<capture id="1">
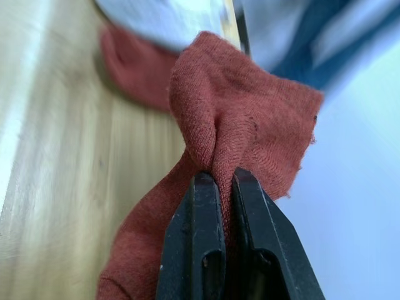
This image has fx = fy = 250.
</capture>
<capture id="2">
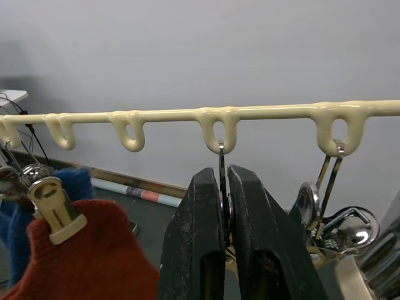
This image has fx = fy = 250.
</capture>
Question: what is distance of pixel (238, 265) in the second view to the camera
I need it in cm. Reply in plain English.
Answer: Pixel (238, 265) in the second view sits about 7.1 centimeters away.

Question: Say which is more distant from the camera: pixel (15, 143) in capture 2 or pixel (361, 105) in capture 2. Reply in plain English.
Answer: Pixel (15, 143) in capture 2.

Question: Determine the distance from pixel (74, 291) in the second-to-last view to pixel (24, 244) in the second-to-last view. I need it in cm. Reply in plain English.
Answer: Just about 4.0 centimeters.

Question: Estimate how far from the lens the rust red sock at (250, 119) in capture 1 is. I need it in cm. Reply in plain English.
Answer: It's 10.5 centimeters away.

